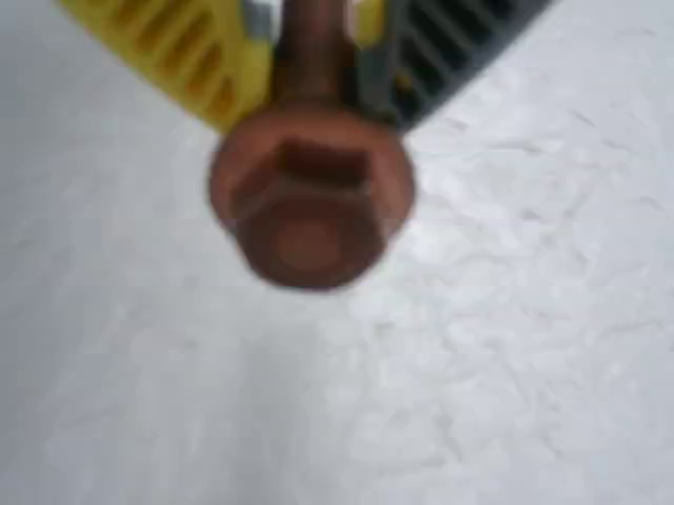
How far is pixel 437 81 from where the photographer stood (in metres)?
0.083

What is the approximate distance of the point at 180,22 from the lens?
0.076m

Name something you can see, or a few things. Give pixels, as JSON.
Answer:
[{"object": "copper bolt", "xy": [311, 201]}]

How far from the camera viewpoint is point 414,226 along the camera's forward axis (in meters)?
0.186

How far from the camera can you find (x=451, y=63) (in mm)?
78

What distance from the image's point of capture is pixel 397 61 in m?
0.081
